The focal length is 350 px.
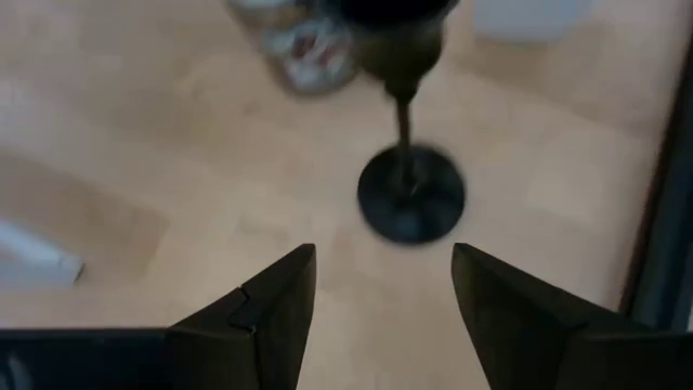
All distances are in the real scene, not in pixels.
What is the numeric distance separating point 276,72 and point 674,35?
0.260 metres

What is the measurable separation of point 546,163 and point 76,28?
429 millimetres

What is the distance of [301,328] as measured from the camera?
87 millimetres

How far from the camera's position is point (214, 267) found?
0.243 m

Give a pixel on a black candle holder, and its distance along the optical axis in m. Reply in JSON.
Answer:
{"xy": [408, 189], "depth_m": 0.222}

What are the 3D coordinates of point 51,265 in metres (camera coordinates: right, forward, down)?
(-0.229, 0.267, 0.054)

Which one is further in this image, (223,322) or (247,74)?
(247,74)

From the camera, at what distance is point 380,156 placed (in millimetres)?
237

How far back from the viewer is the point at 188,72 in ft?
0.965

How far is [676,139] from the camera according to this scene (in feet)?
0.660

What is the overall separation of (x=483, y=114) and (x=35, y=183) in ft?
1.204

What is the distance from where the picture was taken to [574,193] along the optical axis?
0.694ft

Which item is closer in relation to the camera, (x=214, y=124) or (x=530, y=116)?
(x=530, y=116)

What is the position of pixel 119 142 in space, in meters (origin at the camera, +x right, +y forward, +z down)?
(-0.190, 0.288, -0.045)

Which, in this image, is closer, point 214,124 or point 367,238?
point 367,238

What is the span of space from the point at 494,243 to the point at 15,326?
35.1 cm

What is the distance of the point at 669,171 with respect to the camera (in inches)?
7.70

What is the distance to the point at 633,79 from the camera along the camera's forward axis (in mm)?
222
